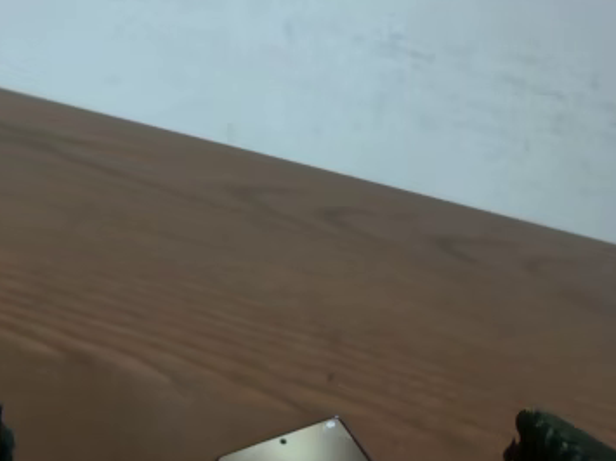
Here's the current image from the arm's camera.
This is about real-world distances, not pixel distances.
- The spot at (608, 394) and the spot at (72, 186): distance? A rough figure will do.
- The distance of the spot at (608, 394) from the spot at (72, 186) is about 0.44 m.
- Which is closer to where the photo was taken from, the spot at (99, 188) or the white wall at (410, 33)?
- In this photo, of the spot at (99, 188) and the white wall at (410, 33), the one closer to the camera is the spot at (99, 188).
- What distance is the spot at (259, 444) from the camera at? A rough figure will do.
- The distance from the camera to the spot at (259, 444) is 0.28 m.
